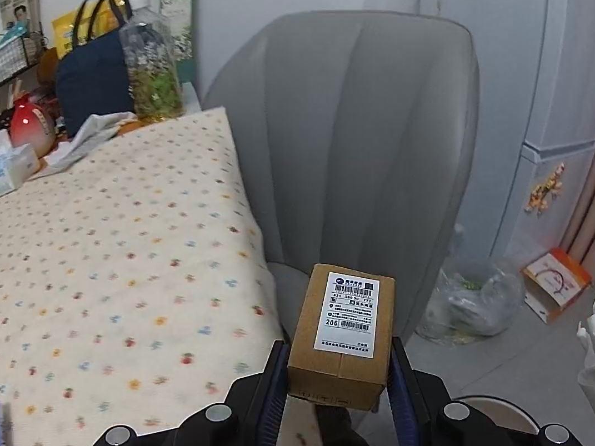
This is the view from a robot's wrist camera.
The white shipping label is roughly 1.9 cm across.
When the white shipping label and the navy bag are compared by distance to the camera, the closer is the white shipping label.
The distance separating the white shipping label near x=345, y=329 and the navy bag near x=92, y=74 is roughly 65.2 cm.
